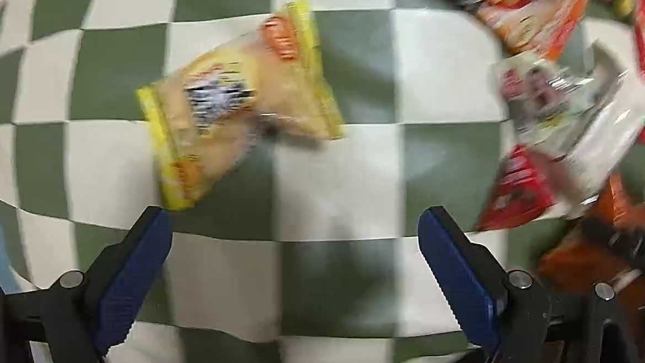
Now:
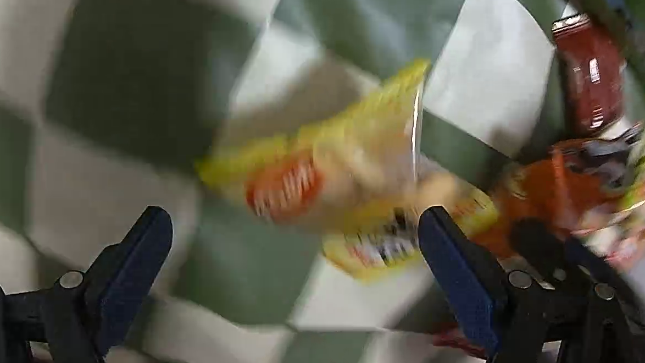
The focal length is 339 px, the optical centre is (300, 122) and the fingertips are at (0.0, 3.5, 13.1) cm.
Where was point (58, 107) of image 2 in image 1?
[76, 108]
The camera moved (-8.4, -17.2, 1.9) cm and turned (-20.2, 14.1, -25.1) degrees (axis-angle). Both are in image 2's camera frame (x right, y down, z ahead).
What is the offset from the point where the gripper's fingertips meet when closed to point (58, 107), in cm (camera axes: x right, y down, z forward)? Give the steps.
Match in image 1: (76, 108)
Lens distortion: too large to triangulate
Depth by eye ≈ 15.2 cm
Right of the camera ≈ -13.4 cm
Down from the camera ≈ -0.8 cm
Offset = (right, down, depth) - fingertips = (-13.4, -0.8, 15.2) - (0.0, 3.5, 13.1) = (-13.4, -4.3, 2.1) cm
Between the fingers? no
